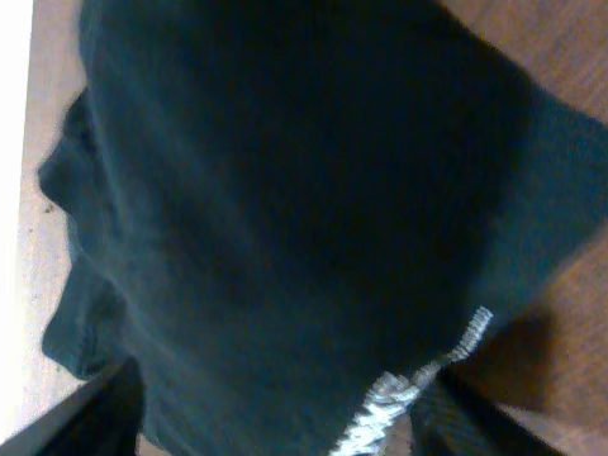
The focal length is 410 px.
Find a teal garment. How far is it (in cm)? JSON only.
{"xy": [278, 274], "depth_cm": 7.6}
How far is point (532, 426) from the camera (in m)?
0.081
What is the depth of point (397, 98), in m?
0.067
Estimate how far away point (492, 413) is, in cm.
6.5
